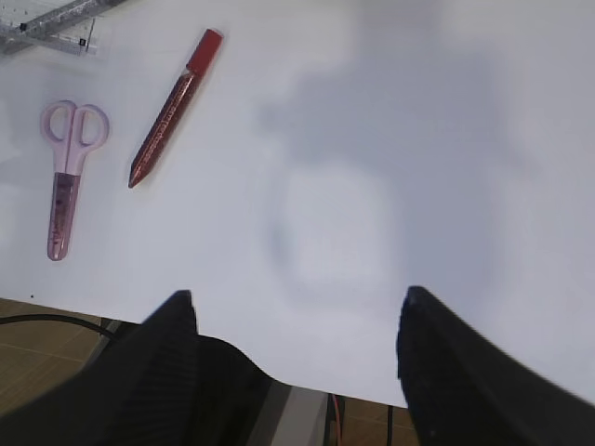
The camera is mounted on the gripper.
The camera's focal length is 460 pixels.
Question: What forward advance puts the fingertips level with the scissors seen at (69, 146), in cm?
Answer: Around 24.5cm to go.

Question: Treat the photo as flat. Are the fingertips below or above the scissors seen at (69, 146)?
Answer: In the photo, the fingertips are below the scissors seen at (69, 146).

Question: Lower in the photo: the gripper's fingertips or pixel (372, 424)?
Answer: In the photo, pixel (372, 424) appears lower than the gripper's fingertips.

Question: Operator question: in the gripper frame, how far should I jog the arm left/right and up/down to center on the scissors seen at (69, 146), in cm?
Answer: Shift 16.9cm left and 3.1cm down.

